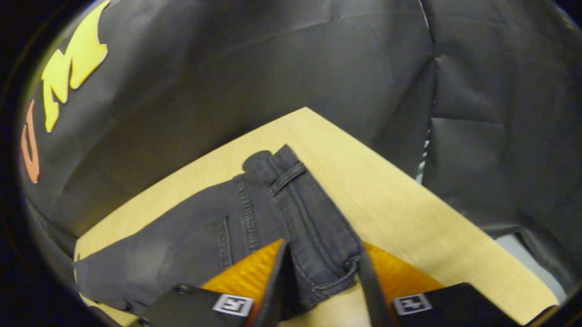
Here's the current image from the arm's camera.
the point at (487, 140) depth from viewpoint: 381mm
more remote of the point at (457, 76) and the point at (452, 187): The point at (452, 187)
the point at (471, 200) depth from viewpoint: 520mm
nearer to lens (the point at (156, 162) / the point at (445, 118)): The point at (156, 162)
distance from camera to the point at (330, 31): 328mm
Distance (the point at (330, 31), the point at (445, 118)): 428mm
